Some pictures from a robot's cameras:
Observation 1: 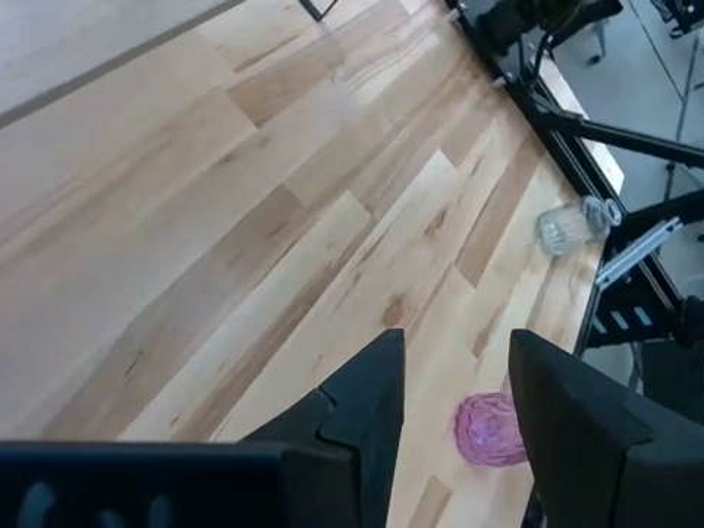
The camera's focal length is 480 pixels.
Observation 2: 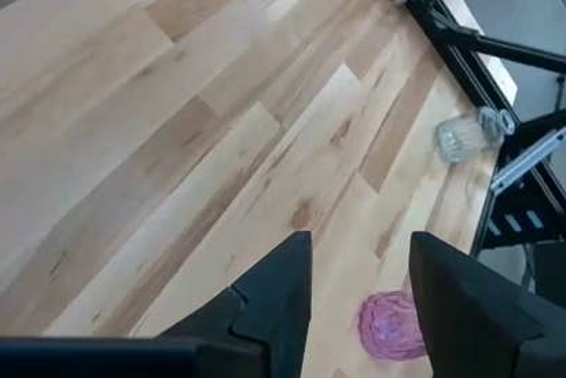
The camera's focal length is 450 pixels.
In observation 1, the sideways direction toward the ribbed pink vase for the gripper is right.
